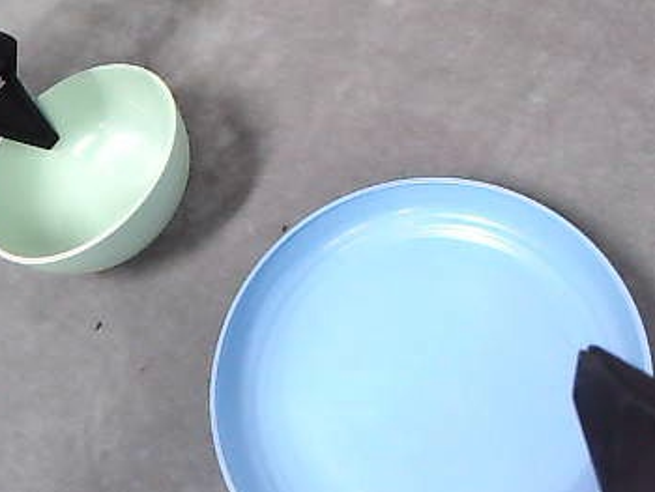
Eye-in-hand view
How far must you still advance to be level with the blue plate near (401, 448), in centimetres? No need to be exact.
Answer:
21 cm along the approach axis.
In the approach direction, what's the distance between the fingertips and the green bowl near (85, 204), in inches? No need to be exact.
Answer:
15 in or so.
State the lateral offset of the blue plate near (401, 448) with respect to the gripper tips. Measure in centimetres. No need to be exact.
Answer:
Best guess: 6 cm to the right.
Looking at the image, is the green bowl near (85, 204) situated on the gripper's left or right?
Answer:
Left, judging by the image.
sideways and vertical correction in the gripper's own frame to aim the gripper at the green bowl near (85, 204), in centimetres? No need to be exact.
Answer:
Move 11 cm to the left and 14 cm down.
